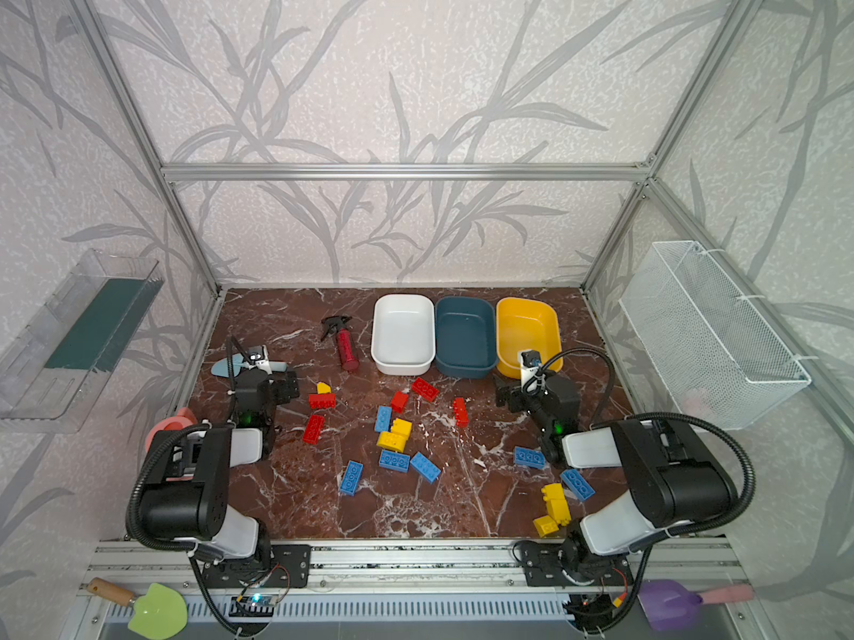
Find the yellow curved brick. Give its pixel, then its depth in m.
(395, 442), 0.895 m
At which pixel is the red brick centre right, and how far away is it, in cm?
(460, 408), 93.7 cm
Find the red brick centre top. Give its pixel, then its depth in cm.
(419, 386), 98.4 cm
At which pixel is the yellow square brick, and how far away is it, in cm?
(399, 425), 90.7 cm
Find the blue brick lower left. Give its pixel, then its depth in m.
(350, 484), 0.832 m
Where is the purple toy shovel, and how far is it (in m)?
(667, 605), 0.703 m
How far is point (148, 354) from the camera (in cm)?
95.1
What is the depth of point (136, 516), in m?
0.44
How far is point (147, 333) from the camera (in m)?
0.94
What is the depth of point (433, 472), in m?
0.86
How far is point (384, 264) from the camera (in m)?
1.22
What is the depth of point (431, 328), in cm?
105.1
